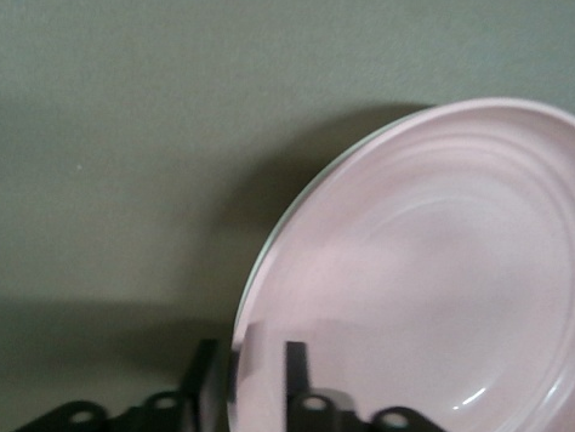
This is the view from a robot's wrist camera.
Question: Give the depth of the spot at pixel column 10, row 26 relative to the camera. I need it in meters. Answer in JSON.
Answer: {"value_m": 0.15}

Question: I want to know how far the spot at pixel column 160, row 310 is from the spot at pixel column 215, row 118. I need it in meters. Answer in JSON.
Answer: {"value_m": 0.08}

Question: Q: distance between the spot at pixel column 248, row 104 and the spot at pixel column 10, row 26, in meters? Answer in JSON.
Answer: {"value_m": 0.08}

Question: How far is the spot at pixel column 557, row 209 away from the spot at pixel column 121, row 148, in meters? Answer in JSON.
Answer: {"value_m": 0.17}

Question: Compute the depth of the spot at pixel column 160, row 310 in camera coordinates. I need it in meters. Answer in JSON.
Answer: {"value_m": 0.18}

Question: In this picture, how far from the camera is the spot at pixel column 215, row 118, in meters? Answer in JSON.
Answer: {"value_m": 0.17}

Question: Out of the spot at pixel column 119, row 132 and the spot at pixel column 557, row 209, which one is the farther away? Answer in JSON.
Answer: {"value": "spot at pixel column 557, row 209"}

